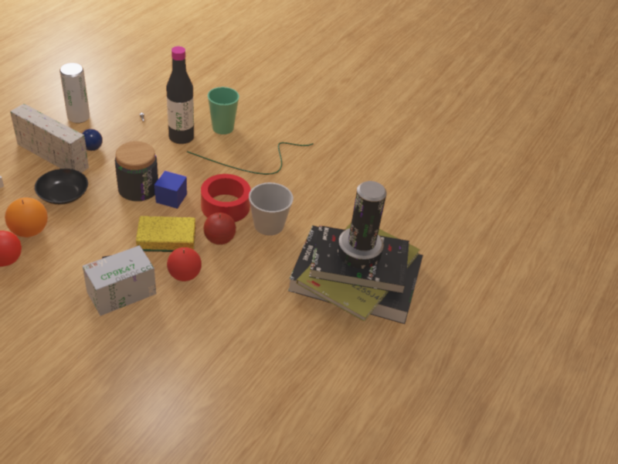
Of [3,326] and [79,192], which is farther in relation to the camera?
[79,192]

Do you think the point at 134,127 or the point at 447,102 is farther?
the point at 447,102

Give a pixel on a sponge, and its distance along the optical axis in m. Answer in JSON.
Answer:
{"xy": [165, 233], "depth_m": 1.497}

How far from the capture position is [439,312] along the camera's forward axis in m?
1.455

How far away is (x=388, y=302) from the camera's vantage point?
4.635 feet

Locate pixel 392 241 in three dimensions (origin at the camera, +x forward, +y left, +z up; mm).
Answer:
(1482, -163, -19)

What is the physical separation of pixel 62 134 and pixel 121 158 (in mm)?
163

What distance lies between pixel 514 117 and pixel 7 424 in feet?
4.580

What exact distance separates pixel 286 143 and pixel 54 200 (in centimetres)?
54.4

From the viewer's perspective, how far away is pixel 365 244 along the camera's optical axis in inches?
54.66

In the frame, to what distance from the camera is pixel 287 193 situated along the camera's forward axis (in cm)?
155.3

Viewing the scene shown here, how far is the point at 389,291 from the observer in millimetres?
1433

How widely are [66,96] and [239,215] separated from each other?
512mm

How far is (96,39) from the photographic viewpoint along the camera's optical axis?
2042 millimetres

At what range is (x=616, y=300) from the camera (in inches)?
59.80

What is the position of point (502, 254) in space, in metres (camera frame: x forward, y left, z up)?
(1.585, -0.407, -0.046)

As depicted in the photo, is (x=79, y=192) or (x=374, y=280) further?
(x=79, y=192)

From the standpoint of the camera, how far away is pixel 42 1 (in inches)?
85.04
